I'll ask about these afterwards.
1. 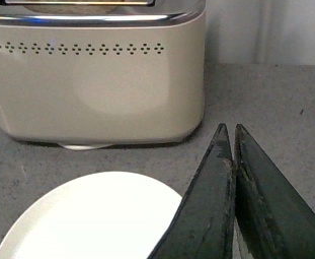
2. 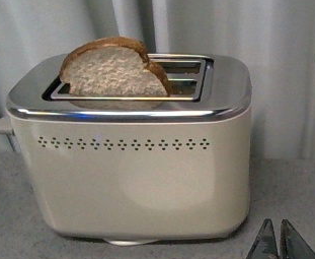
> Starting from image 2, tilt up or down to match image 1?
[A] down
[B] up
A
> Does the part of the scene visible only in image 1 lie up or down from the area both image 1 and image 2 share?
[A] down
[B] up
A
